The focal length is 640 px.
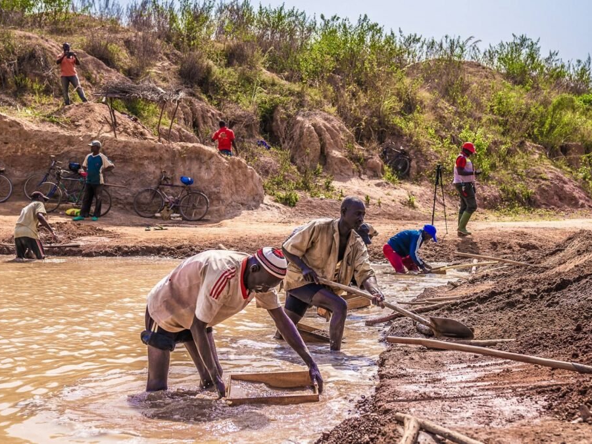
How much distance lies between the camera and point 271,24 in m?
24.5

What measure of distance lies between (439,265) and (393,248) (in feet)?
6.11

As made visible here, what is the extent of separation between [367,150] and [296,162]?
259 centimetres

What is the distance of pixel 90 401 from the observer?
4.14 meters

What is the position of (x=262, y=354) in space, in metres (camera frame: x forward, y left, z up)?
(5.50, 0.29, -1.14)

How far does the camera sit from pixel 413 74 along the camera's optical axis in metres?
25.3

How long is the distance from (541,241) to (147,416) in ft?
32.6

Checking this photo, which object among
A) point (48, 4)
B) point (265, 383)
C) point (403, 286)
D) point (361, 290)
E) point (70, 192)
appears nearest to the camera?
point (265, 383)

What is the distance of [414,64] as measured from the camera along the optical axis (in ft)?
84.5

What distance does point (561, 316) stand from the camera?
523 centimetres

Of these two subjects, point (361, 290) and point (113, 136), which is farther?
point (113, 136)

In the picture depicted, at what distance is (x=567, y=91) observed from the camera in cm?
2814

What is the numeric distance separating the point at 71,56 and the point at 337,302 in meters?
13.0

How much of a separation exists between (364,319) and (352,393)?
2.72 meters

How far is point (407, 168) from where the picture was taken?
19922 millimetres

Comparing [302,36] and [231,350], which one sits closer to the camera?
[231,350]

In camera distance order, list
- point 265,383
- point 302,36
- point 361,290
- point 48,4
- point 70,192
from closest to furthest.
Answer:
point 265,383, point 361,290, point 70,192, point 48,4, point 302,36

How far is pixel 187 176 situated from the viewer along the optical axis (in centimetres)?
1502

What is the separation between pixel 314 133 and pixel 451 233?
7.11m

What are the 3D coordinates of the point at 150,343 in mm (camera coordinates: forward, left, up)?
(3885, 886, -740)

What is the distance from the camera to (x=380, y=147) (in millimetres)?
20516

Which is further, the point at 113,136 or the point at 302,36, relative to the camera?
the point at 302,36

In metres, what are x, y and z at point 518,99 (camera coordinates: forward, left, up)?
(23.92, -8.31, 4.58)
